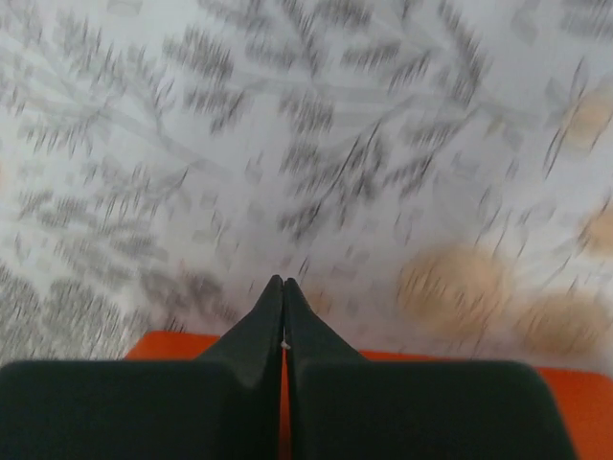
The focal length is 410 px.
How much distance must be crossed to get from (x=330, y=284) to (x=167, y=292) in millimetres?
70

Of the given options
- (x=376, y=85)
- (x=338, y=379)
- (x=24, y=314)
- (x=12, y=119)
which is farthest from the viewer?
(x=24, y=314)

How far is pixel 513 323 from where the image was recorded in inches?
5.95

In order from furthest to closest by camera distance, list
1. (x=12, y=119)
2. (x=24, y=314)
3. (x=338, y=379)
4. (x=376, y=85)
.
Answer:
(x=24, y=314) > (x=12, y=119) > (x=376, y=85) > (x=338, y=379)

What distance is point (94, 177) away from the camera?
0.158m

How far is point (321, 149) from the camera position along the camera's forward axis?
140 millimetres

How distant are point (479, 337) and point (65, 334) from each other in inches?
7.22

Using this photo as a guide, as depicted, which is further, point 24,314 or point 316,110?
point 24,314

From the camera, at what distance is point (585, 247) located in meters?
0.137

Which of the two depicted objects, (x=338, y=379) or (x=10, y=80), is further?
(x=10, y=80)

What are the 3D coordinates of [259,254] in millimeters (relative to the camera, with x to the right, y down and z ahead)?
(-18, 9, 158)

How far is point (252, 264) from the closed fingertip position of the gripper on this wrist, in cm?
1.9

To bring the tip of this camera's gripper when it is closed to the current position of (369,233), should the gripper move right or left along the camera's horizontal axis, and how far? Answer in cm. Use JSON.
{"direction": "right", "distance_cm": 3.0}

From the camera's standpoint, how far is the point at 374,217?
0.145 m

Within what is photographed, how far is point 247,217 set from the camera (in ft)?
0.503

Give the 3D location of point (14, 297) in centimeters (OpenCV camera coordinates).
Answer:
(-13.8, 3.2, 18.7)

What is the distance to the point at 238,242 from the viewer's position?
158 mm

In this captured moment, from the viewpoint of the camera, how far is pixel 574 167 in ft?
0.424

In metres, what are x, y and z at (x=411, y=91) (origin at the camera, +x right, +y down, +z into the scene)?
(0.032, -0.043, 0.129)

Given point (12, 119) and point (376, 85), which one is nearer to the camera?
point (376, 85)

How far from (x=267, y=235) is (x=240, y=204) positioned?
15 mm

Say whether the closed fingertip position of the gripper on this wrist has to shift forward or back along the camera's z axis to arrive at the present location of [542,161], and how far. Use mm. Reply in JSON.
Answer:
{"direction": "back", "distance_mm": 19}

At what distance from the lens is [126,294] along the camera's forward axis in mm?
175

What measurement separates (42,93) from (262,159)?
0.087 m

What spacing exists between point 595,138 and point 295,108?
92mm

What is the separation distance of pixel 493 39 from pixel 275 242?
0.313 feet

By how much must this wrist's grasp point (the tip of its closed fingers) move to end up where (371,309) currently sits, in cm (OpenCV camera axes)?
(3.2, 1.0, 1.0)
